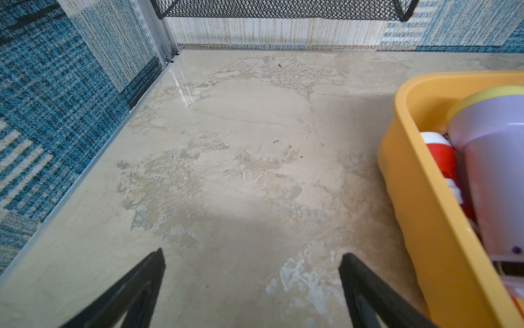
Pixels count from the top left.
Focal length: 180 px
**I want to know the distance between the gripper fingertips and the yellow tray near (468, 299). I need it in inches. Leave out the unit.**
3.9

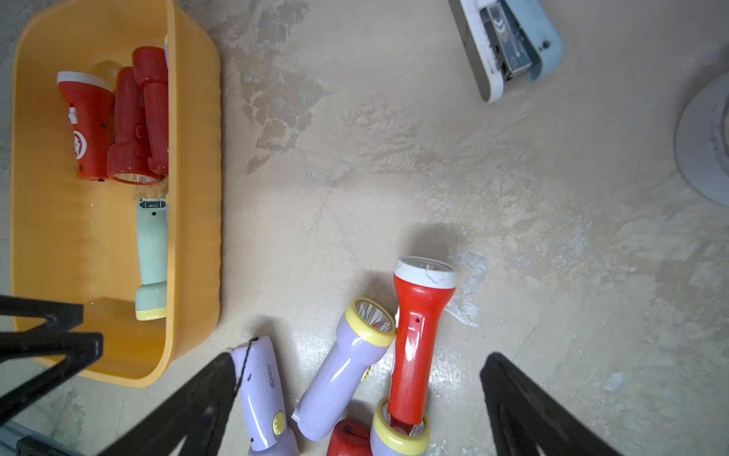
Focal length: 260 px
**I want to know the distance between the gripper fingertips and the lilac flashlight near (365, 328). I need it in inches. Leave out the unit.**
4.2

